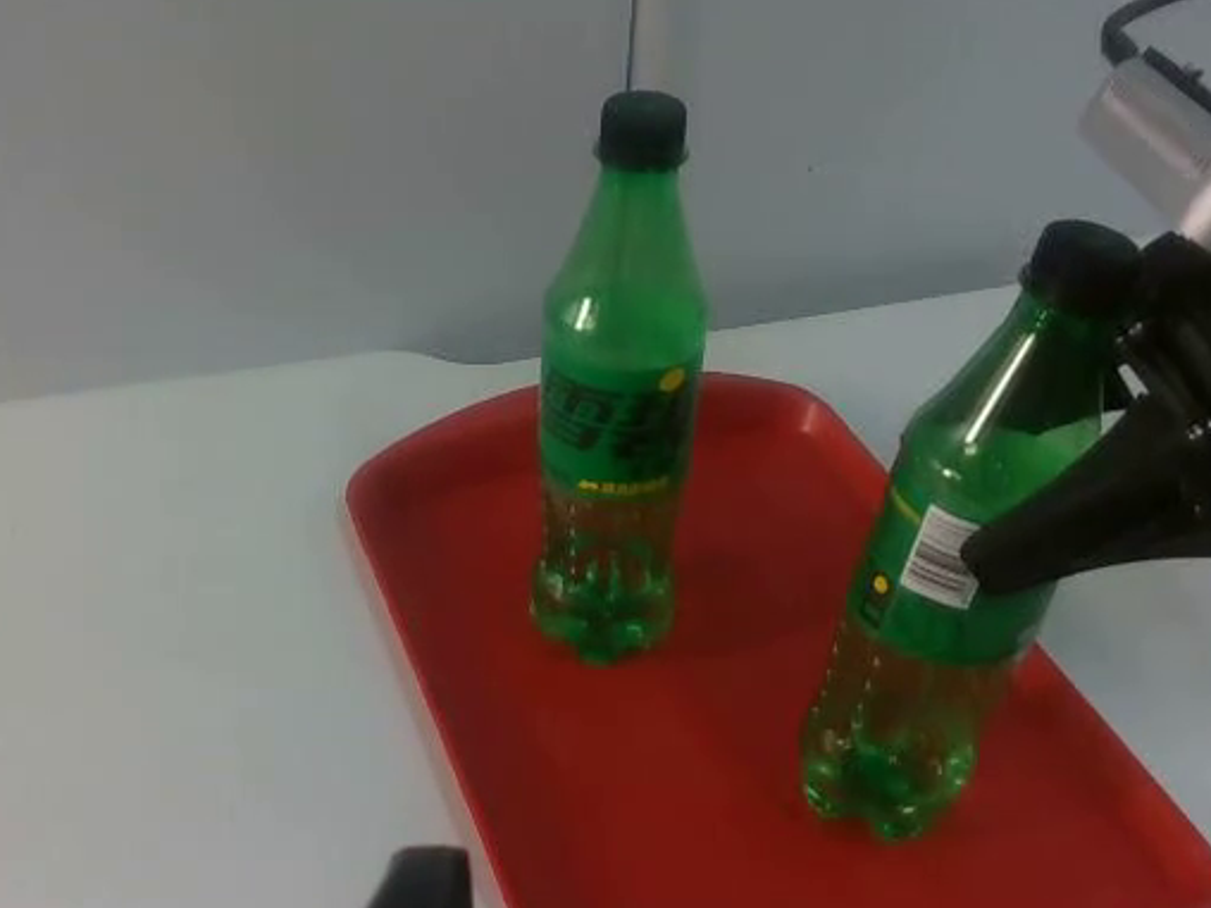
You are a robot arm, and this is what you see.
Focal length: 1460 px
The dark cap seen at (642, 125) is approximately 2.7 cm in width.
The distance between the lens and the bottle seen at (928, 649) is 48.8 cm.
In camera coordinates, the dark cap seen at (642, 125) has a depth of 47.8 cm.
